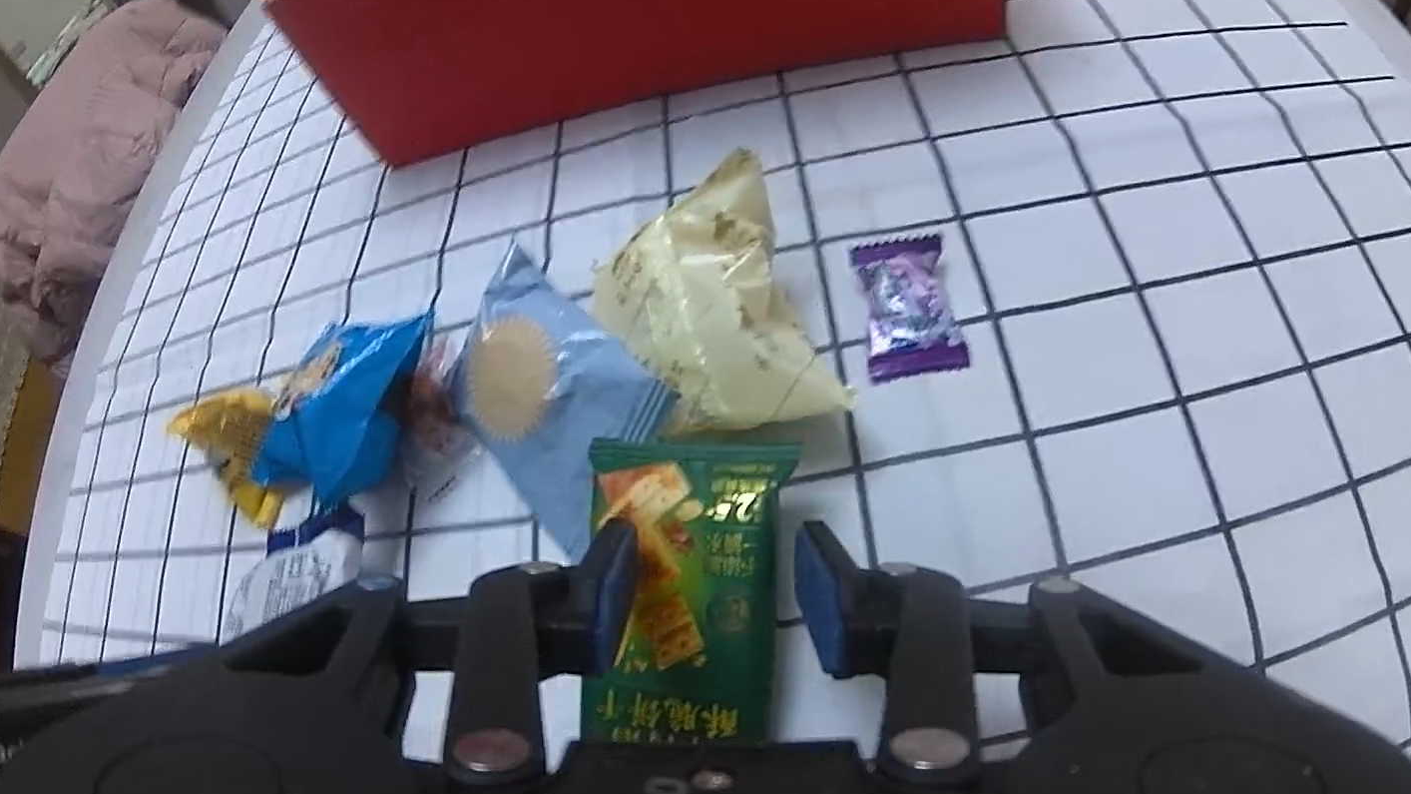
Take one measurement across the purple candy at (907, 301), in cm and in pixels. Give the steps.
Physical size: about 4.1 cm
Edges: (896, 239), (920, 375)
Apparent size = sqrt((920 - 896)^2 + (375 - 239)^2) = 138 px
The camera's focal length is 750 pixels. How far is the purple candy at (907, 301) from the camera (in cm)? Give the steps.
Depth = focal length * physical size / apparent size = 750 * 4.1 / 138 = 22.3 cm
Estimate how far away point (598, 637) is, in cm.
9.8
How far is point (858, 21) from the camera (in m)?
0.257
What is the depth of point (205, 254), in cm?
34.5
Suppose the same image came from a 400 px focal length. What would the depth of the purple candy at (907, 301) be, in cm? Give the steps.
Depth = focal length * physical size / apparent size = 400 * 4.1 / 138 = 11.9 cm
